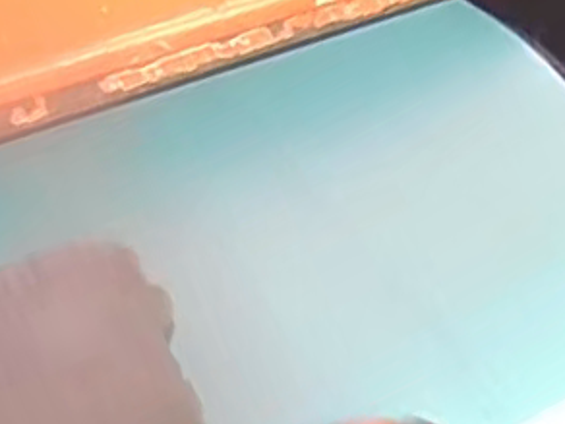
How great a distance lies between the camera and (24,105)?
578 mm

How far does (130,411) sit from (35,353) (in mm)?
56

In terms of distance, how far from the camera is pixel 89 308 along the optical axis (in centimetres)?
52.5

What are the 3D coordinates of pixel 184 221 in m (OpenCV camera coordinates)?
(-0.056, 0.006, 0.625)

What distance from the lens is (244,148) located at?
64.5cm

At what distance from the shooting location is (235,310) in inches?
23.84

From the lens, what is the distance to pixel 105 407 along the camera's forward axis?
1.609ft

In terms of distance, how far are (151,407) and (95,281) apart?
0.08m

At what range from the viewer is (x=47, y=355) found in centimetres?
50.7

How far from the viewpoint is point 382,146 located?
0.66m

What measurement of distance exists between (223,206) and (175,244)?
0.04m

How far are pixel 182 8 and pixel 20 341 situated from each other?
20.6 centimetres

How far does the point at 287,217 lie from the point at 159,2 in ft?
0.46

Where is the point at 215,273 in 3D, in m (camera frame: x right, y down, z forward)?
(-0.038, 0.035, 0.613)

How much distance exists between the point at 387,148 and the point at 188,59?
132 millimetres

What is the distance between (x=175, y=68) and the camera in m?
0.61

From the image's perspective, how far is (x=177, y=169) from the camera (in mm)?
640

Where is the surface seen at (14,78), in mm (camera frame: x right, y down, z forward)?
(-139, -69, 571)
